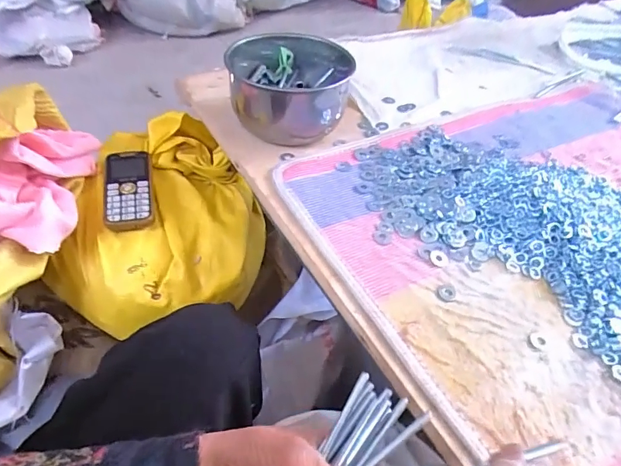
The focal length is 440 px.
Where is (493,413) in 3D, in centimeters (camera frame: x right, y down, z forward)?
(14.5, 14.3, 35.2)

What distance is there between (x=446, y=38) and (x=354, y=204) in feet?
1.955

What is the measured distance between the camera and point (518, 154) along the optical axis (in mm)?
629

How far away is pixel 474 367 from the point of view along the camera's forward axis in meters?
0.378

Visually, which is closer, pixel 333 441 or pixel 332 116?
pixel 333 441

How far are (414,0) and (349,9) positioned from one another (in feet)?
2.769

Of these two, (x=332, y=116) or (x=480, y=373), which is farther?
(x=332, y=116)

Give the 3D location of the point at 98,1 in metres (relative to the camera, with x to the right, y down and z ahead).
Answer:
(-0.743, -0.812, 1.553)

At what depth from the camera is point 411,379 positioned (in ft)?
1.220

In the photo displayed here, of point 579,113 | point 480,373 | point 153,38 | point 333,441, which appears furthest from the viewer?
point 153,38

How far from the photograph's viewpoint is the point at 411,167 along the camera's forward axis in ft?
1.886

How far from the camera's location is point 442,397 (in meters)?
0.357

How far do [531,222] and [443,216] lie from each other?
0.315 feet

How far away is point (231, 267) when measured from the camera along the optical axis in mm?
548

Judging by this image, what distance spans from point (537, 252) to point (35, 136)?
579mm

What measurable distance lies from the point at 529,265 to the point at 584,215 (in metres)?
0.087

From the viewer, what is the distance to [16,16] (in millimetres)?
1433

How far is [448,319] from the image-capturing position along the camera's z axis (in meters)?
0.412

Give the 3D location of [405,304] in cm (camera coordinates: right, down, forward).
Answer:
(9.0, 6.7, 41.7)

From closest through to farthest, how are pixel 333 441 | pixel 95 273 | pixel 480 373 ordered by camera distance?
pixel 333 441 < pixel 480 373 < pixel 95 273

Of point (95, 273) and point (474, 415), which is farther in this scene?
point (95, 273)

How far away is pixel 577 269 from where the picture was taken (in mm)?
454

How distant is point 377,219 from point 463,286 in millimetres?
116
